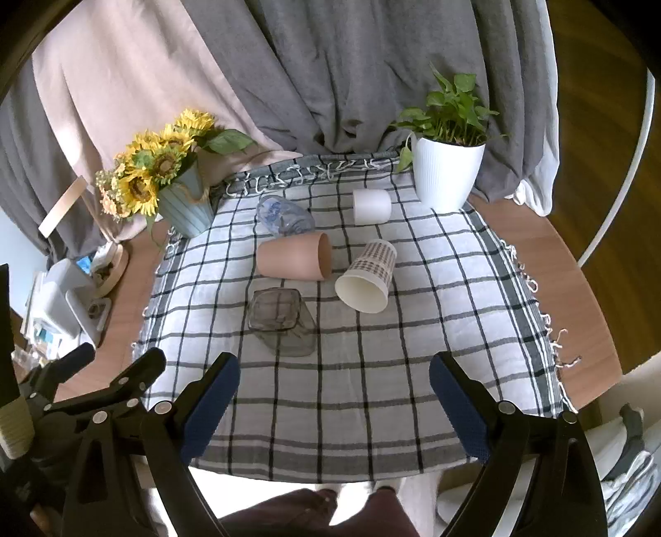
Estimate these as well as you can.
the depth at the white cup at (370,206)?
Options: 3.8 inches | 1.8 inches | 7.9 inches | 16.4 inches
16.4 inches
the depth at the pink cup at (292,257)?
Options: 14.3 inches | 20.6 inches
14.3 inches
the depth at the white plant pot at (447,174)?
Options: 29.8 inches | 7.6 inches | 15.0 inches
15.0 inches
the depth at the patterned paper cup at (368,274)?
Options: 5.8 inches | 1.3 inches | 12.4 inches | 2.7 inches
12.4 inches
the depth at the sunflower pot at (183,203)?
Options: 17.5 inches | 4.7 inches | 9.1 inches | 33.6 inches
17.5 inches
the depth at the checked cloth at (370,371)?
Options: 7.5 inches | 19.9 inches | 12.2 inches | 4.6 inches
12.2 inches
